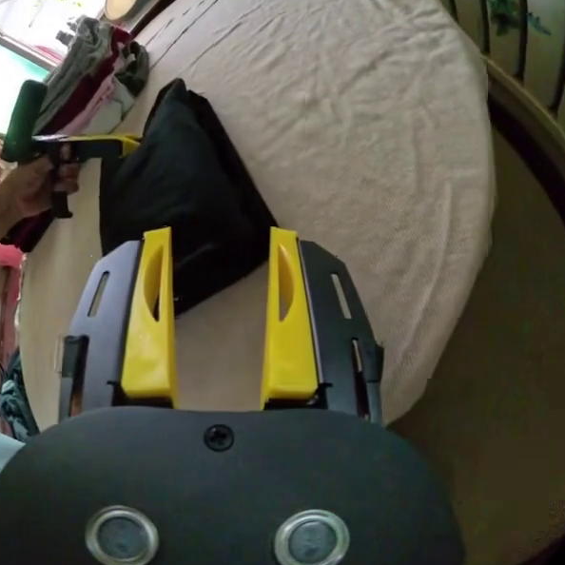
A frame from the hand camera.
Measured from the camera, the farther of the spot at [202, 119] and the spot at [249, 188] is the spot at [202, 119].
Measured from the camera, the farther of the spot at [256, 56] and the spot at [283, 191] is the spot at [256, 56].
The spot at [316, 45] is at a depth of 0.269 metres.
